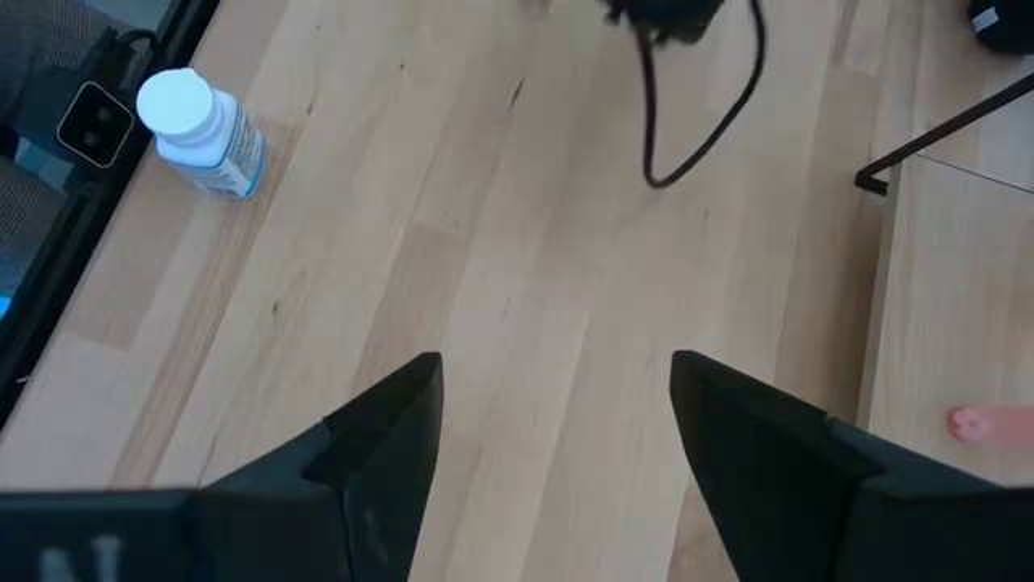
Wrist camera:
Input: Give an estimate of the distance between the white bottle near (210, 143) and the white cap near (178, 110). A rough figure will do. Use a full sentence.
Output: Measured point to point, the white bottle near (210, 143) and the white cap near (178, 110) are 0.02 m apart.
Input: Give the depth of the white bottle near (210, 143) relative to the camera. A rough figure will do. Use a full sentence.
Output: Looking through the camera, the white bottle near (210, 143) is about 0.31 m away.
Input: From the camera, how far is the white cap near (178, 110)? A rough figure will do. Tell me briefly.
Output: The white cap near (178, 110) sits 0.29 m from the camera.
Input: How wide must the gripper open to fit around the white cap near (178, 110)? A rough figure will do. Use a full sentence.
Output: The estimated width of the white cap near (178, 110) is 0.04 m.
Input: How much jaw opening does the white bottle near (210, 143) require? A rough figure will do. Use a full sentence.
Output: The width across the white bottle near (210, 143) works out to 0.05 m.
